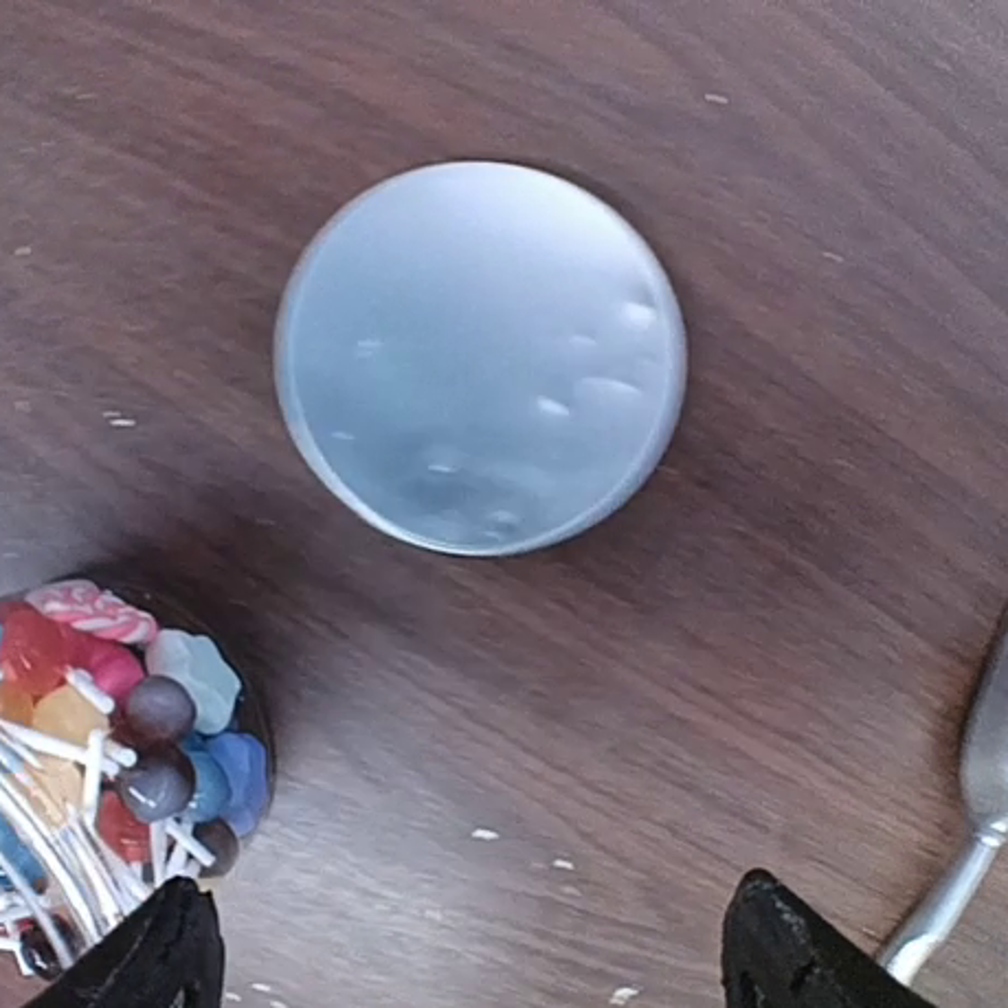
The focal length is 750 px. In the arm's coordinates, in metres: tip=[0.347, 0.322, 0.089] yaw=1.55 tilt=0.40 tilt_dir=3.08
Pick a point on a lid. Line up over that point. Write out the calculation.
Lid: at (484, 359)
Where the gripper would land: (461, 752)
Gap right in the image ≈ 0.006 m
Gap up in the image ≈ 0.087 m
Image right, in the arm's axes = (cos(yaw), sin(yaw)) = (cos(1.55), sin(1.55)) = (0.021, 1.000)
Image up, in the arm's axes = (-sin(yaw), cos(yaw)) = (-1.000, 0.021)
Move = gap right × image right + gap up × image up = 0.006 × (0.021, 1.000) + 0.087 × (-1.000, 0.021) = (-0.087, 0.008) m
Target = tip + move = (0.347, 0.322) + (-0.087, 0.008) = (0.260, 0.330) m
Distance to move = √((-0.087)² + 0.008²) = 0.087 m
Lined up to begin with (within 0.02 m)? 0.087 ≥ 0.02, so no
